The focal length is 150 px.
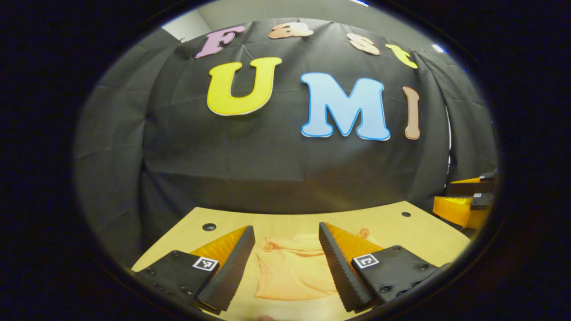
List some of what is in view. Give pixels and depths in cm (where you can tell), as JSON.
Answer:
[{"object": "pale orange shirt", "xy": [291, 267], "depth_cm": 28.5}, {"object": "wooden table", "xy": [401, 231]}]

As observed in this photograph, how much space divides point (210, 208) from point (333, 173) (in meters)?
0.590

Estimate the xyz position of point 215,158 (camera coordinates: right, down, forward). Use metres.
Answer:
(-0.298, -0.033, 0.552)

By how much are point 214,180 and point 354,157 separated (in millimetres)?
609

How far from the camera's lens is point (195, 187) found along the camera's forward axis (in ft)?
1.866

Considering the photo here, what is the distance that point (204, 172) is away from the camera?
0.557 m

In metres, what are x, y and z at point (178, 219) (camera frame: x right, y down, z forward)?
(-0.632, 0.366, 0.602)

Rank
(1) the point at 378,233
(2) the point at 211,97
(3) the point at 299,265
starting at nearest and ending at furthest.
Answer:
(3) the point at 299,265, (1) the point at 378,233, (2) the point at 211,97

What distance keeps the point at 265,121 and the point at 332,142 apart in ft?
0.936

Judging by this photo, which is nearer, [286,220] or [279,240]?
[279,240]

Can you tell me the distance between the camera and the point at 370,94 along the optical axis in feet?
1.667

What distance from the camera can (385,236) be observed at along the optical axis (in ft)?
1.183

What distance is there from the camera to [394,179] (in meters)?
0.583

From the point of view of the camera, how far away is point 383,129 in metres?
0.532

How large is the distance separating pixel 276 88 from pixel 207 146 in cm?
41.2

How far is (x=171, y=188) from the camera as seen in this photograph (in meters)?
0.570

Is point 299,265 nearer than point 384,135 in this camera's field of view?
Yes

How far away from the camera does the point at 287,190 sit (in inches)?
22.48
